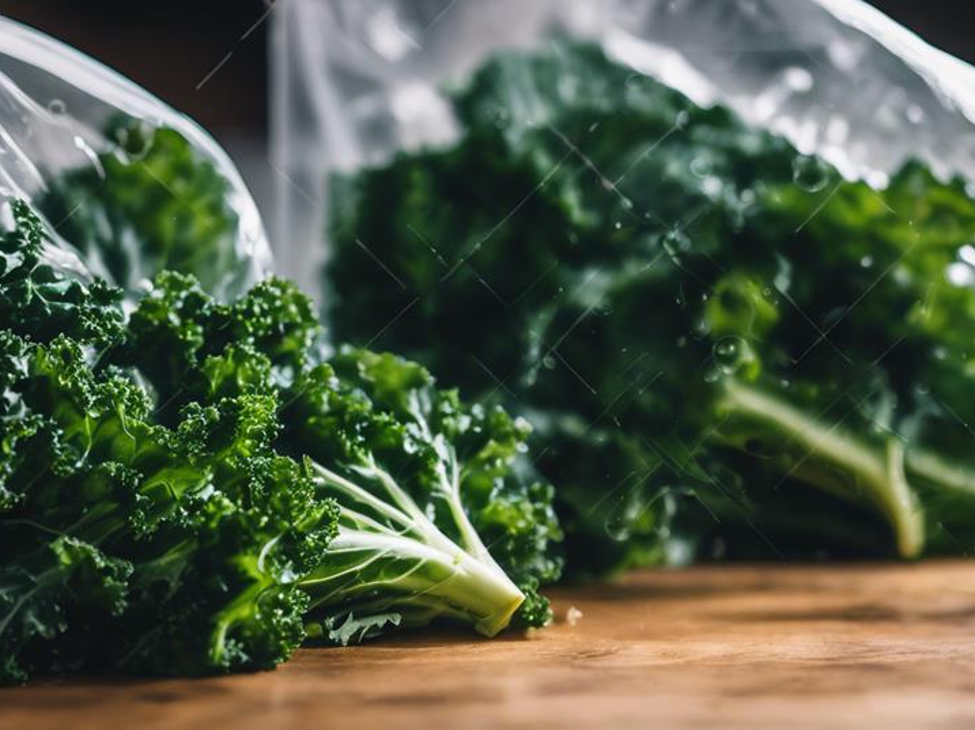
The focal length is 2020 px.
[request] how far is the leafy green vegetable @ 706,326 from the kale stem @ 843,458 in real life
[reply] 6.9 cm.
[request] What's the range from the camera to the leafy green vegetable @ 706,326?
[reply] 66.5 cm.
